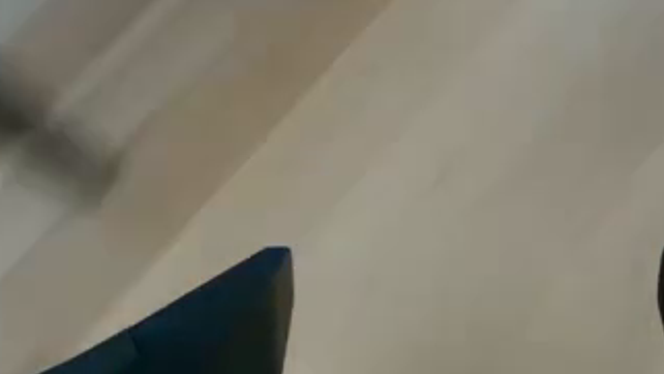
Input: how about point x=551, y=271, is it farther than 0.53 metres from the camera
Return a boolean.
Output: False
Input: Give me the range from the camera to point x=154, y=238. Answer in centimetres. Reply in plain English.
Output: The estimated depth of point x=154, y=238 from the camera is 31 centimetres.
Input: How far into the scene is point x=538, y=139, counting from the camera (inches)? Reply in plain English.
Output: Point x=538, y=139 lies at roughly 12 inches from the camera.
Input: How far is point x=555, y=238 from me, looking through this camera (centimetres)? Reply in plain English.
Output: The camera is separated from point x=555, y=238 by 28 centimetres.
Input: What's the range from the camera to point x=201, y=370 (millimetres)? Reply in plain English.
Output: Point x=201, y=370 appears at a camera distance of 75 millimetres.
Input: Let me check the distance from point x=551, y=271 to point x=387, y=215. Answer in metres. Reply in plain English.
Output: The direct distance between point x=551, y=271 and point x=387, y=215 works out to 0.07 metres.
